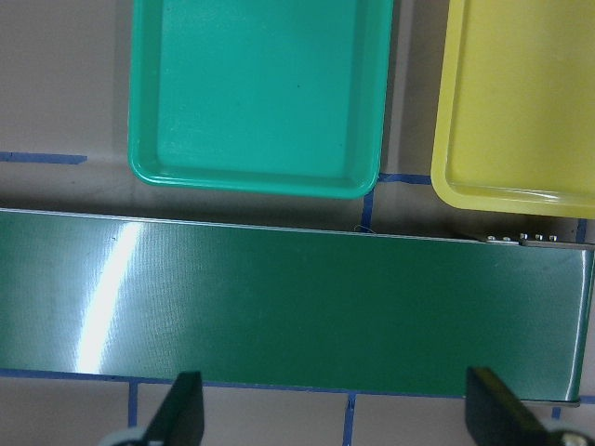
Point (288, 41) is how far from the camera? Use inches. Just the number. 17.4
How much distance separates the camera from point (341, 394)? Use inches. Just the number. 19.1
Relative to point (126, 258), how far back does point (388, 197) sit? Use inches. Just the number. 2.6
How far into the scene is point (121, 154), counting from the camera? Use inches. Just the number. 17.9
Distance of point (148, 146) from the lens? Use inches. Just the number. 17.4
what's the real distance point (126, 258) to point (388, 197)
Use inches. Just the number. 10.6
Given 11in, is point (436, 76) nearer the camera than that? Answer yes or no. no
